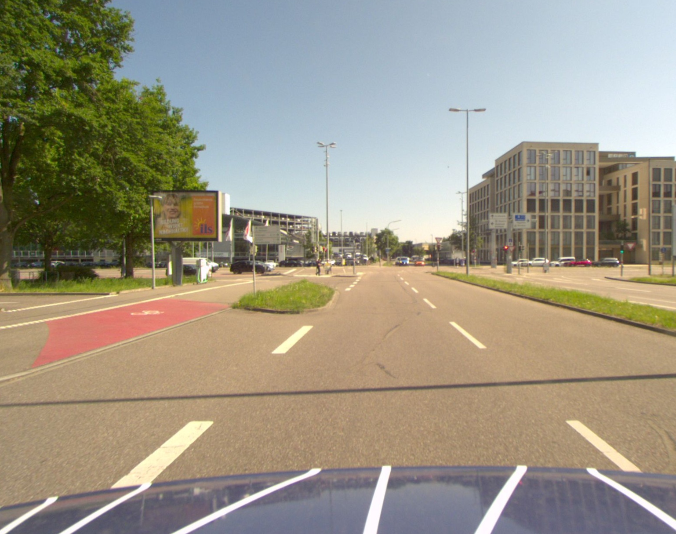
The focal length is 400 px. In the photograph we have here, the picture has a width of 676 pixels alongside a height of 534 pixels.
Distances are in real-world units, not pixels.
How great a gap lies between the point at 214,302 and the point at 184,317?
3.60 metres

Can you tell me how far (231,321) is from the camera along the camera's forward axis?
12.3 m

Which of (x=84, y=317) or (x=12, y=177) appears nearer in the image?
(x=84, y=317)

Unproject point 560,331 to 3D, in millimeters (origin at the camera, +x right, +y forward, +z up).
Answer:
(4930, 8239, -1413)

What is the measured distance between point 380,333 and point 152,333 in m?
5.65

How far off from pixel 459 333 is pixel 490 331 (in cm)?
78

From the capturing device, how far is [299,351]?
7.78 metres

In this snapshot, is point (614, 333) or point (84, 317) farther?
point (84, 317)

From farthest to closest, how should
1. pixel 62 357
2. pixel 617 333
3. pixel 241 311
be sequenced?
pixel 241 311, pixel 62 357, pixel 617 333

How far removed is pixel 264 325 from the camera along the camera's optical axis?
37.1ft

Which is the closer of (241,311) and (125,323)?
(125,323)

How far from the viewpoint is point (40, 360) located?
312 inches

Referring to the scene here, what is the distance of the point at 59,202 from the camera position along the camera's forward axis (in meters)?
27.9

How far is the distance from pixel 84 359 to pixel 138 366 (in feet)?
4.54

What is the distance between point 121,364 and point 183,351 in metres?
1.08

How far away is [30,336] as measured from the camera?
1006 centimetres

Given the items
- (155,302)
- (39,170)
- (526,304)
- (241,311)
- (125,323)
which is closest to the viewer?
(125,323)

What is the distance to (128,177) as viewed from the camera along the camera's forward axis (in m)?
24.5

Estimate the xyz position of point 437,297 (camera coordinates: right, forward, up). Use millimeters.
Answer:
(4362, 16647, -1318)

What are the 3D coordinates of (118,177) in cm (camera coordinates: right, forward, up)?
(-1282, 2576, 534)

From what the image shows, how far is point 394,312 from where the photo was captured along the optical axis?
12.9 meters

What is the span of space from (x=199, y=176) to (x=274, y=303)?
92.4ft

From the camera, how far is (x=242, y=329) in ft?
35.0
